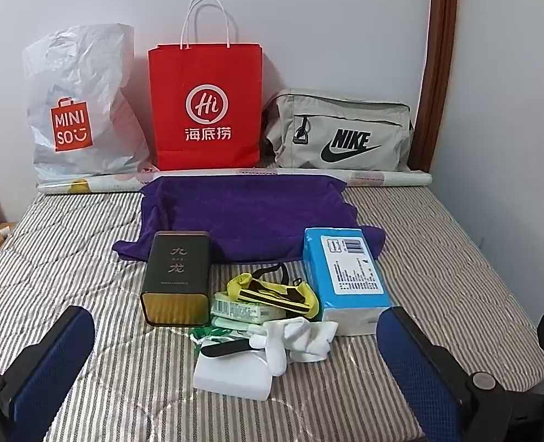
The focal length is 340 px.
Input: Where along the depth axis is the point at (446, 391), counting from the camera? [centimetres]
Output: Approx. 7.0 cm.
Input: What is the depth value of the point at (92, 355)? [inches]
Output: Approx. 13.4 in.
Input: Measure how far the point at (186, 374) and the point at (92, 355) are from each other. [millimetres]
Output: Approx. 118 mm.
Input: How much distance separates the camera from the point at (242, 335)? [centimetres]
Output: Approx. 36.0 cm.
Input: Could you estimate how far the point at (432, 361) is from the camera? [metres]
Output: Approx. 0.081 m.
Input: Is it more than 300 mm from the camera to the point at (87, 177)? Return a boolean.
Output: True
